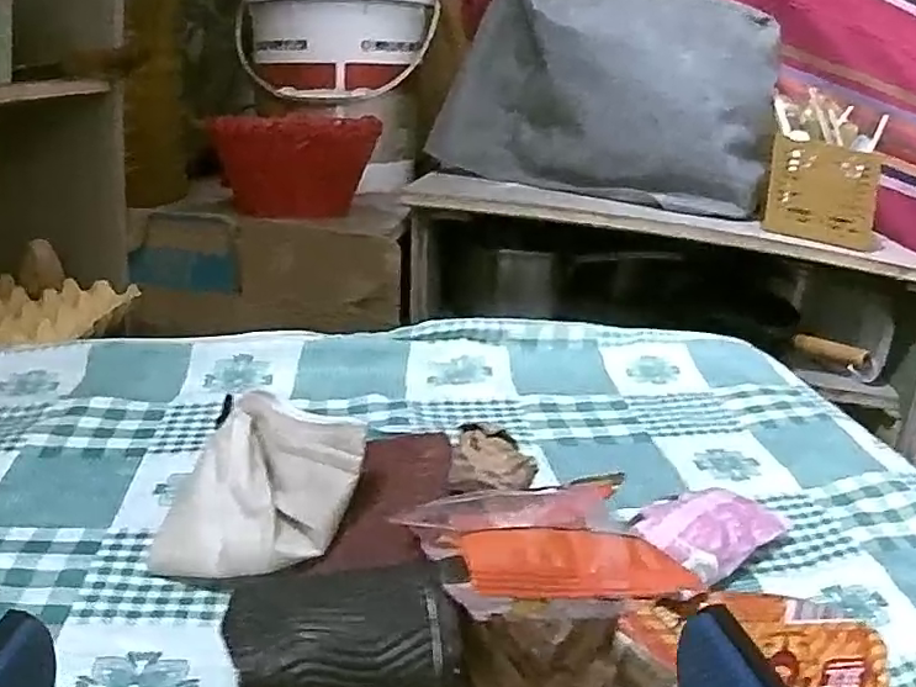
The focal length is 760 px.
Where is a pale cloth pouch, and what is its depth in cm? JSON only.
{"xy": [269, 490], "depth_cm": 32.8}
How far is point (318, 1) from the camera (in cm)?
100.4
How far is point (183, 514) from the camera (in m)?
0.34
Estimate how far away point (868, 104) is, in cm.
100.8
